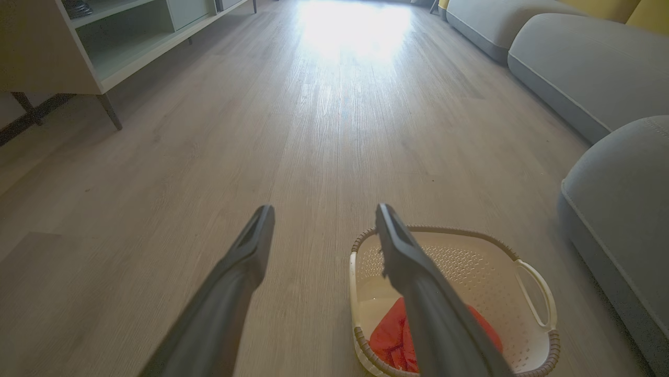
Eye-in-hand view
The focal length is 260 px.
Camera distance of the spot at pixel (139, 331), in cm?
46.5 centimeters
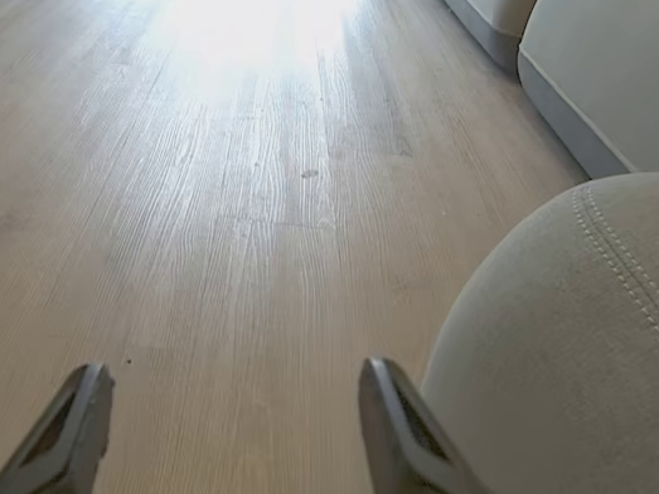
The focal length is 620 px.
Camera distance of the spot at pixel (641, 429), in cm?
26.2 centimeters
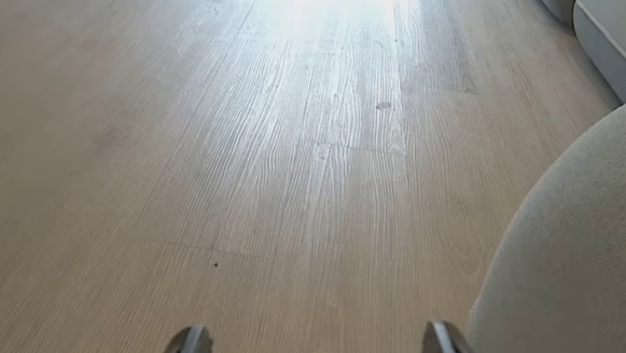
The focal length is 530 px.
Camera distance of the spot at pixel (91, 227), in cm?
66.8 centimeters
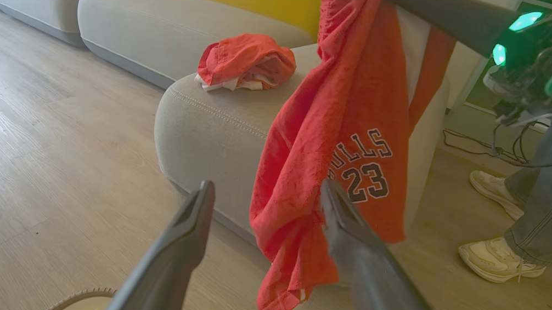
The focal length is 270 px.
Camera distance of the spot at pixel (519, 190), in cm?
90.8 centimeters
